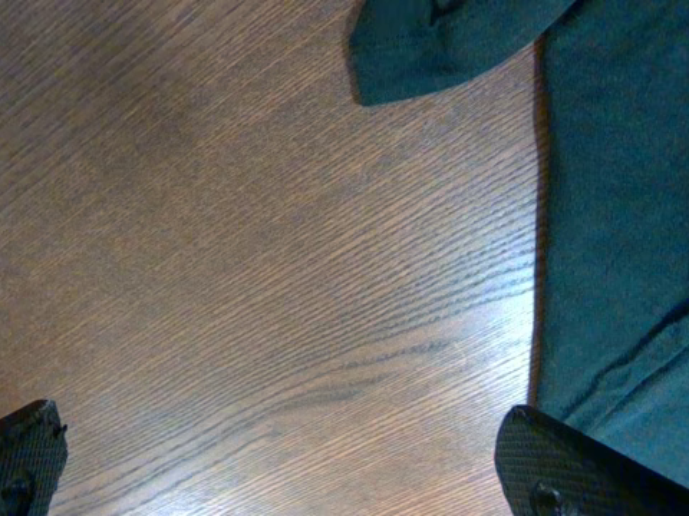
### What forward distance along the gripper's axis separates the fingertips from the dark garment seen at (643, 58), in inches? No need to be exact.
5

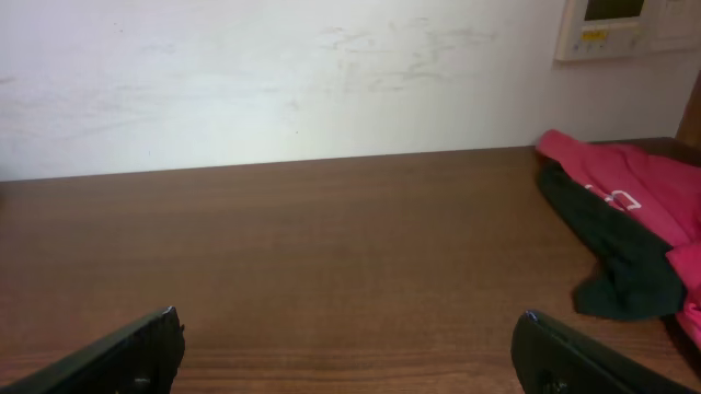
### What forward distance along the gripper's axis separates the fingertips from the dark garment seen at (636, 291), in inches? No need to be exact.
7

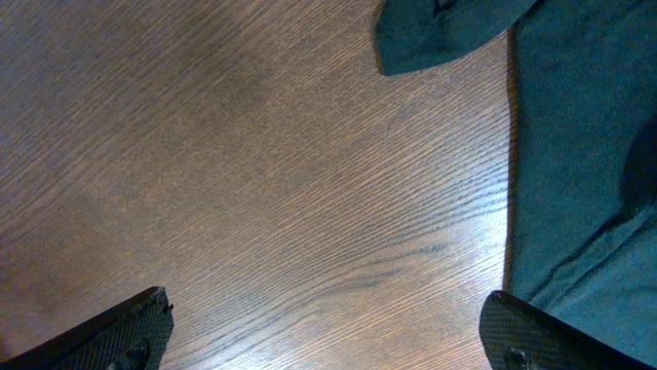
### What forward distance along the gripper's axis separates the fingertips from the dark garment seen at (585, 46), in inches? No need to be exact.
5

